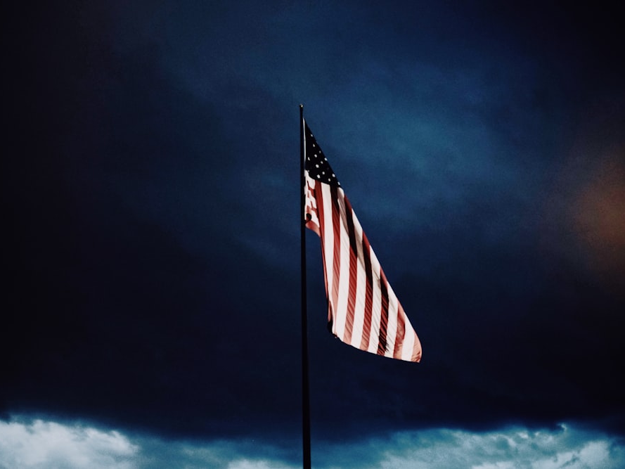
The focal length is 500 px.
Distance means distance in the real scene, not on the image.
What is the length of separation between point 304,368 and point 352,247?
367 cm

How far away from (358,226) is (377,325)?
244 centimetres

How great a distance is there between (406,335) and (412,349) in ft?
1.26

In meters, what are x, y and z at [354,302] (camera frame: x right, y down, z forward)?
(0.98, 1.58, 11.60)

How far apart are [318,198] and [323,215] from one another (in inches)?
16.7

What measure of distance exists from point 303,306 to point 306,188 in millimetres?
2933

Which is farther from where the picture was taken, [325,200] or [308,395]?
[325,200]

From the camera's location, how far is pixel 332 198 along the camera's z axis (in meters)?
12.0

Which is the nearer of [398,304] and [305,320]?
[305,320]

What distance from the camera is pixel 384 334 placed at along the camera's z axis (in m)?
12.1

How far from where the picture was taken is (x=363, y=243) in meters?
12.2

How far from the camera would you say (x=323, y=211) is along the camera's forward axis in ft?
38.3

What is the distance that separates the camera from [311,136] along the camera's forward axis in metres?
12.4

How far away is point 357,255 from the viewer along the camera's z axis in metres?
12.0

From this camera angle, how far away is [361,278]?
11882 millimetres

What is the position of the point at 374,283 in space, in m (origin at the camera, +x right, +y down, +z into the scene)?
(1.51, 1.20, 12.25)

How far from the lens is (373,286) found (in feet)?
40.1

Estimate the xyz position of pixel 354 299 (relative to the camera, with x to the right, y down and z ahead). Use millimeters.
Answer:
(979, 1502, 11650)

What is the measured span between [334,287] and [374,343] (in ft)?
6.00

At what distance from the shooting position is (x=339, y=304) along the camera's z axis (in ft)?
36.6
